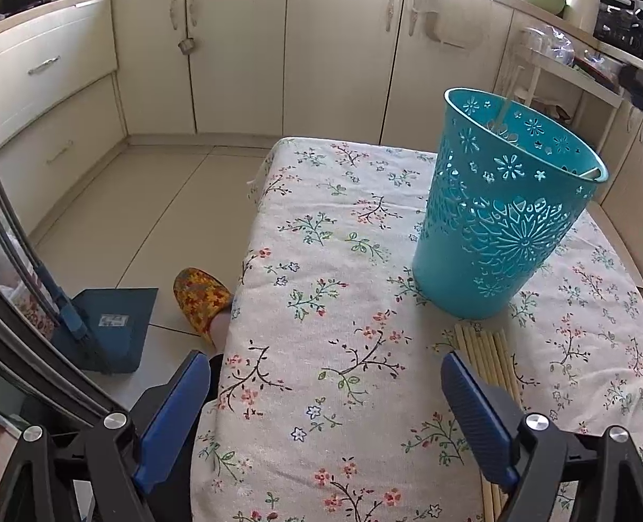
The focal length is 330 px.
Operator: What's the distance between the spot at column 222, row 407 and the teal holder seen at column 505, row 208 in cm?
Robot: 21.3
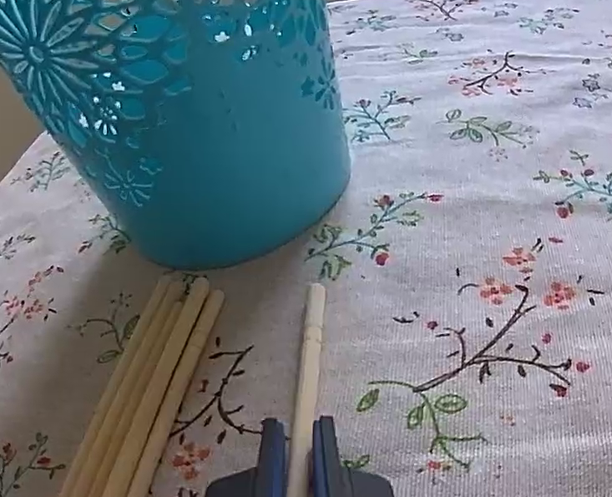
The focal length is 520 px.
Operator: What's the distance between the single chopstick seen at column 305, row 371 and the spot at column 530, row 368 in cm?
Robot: 6.2
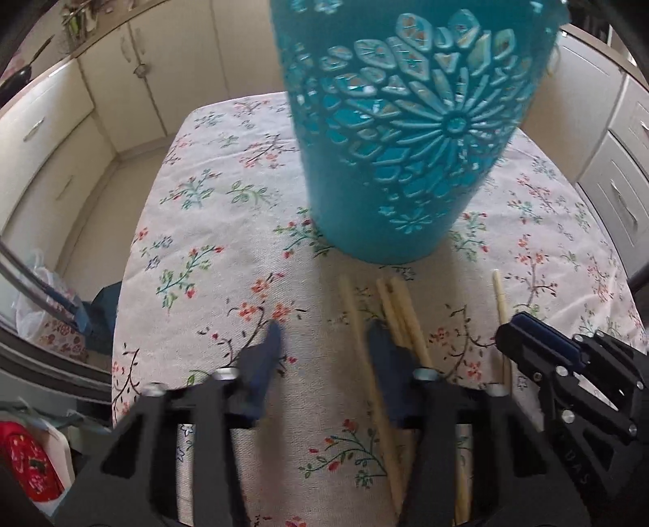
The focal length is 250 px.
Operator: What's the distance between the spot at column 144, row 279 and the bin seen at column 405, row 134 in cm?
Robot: 17.3
